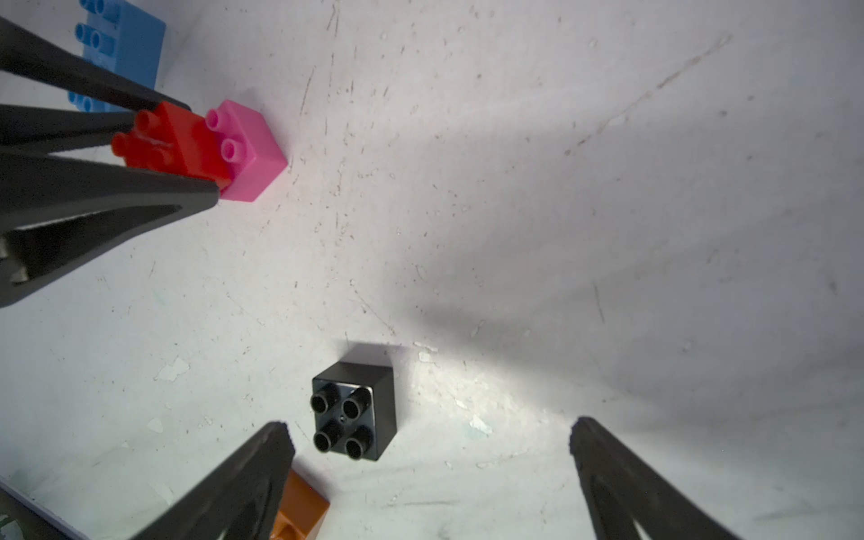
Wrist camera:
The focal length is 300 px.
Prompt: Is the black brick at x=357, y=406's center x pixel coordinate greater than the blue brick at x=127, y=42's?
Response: Yes.

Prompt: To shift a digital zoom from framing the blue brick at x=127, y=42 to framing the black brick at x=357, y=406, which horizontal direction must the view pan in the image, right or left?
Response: Right.

